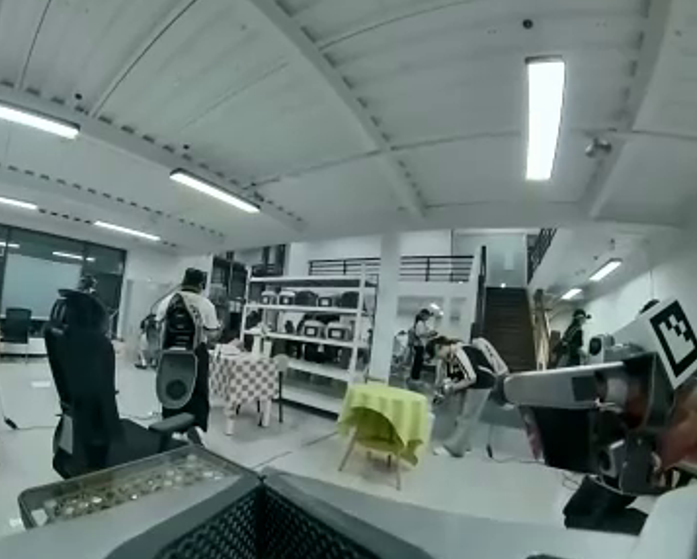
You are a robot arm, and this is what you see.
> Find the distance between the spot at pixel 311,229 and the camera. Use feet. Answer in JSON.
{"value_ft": 16.0}
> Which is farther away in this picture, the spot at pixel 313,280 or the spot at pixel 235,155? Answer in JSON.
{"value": "spot at pixel 313,280"}
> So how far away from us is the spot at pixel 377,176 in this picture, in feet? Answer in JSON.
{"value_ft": 11.2}
